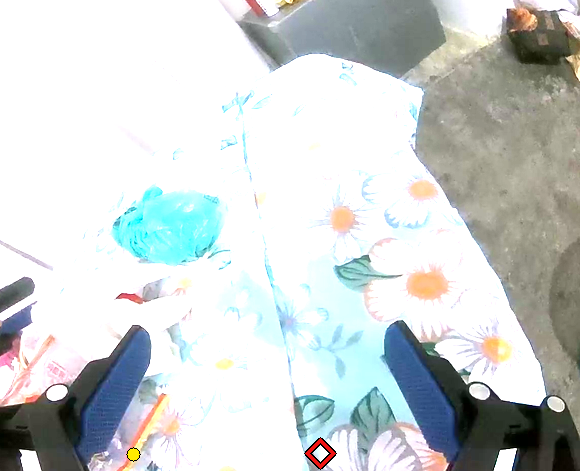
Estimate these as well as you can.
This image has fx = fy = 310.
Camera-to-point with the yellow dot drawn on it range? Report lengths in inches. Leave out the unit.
5.8
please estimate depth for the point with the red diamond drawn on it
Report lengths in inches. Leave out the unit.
5.1
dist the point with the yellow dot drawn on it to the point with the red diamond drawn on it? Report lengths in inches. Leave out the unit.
4.8
